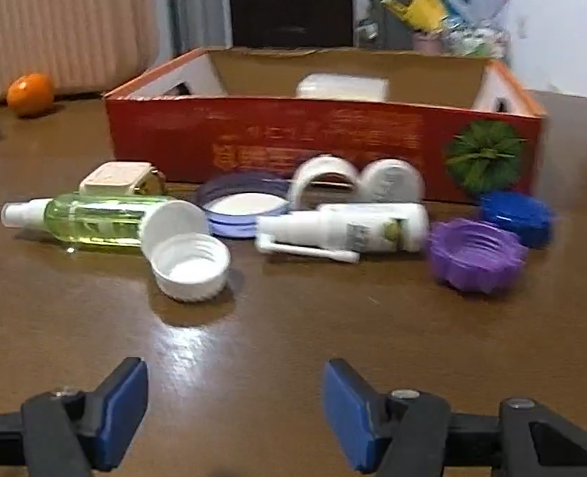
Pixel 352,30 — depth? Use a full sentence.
The camera is separated from pixel 352,30 by 458.0 cm.
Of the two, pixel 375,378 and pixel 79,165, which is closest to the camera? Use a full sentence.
Of pixel 375,378 and pixel 79,165, the one in front from the camera's view is pixel 375,378.
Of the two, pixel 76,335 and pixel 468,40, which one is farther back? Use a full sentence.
Of the pair pixel 76,335 and pixel 468,40, the one farther out is pixel 468,40.
